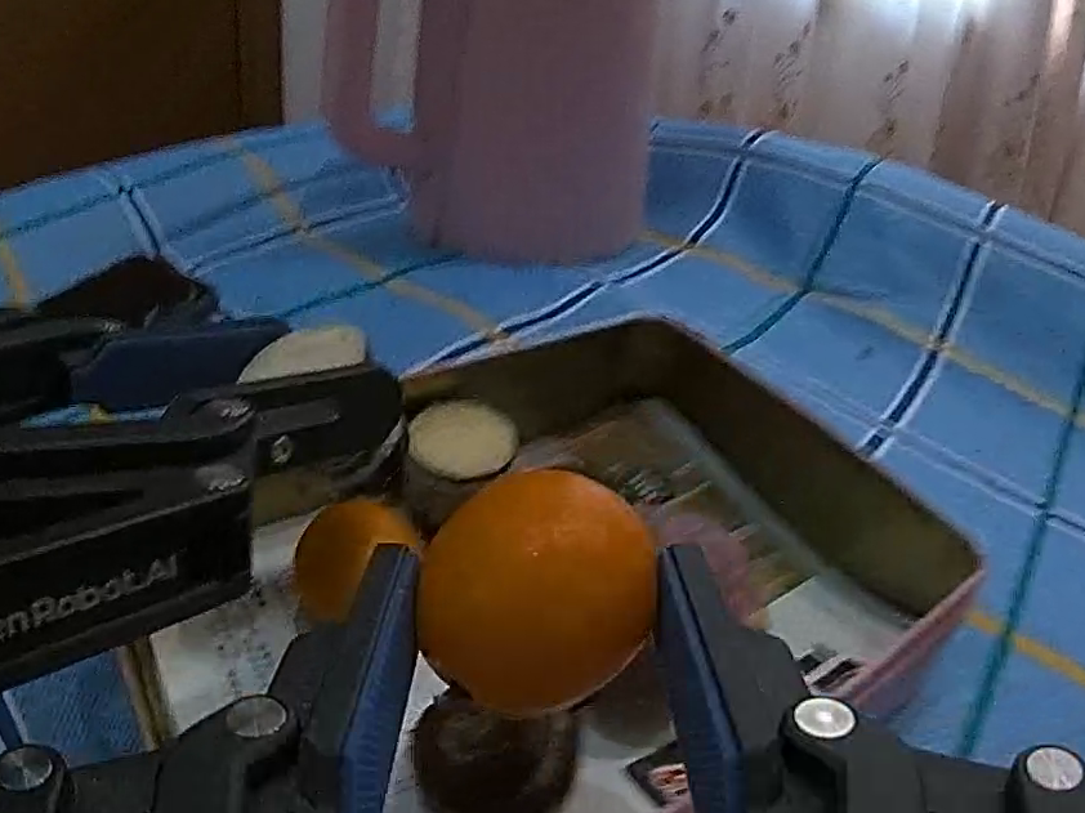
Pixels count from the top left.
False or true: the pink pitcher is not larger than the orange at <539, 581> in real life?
False
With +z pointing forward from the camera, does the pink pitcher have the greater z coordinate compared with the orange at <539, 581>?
Yes
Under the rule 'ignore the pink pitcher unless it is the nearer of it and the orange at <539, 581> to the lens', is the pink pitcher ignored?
Yes
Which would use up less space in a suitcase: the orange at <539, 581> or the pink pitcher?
The orange
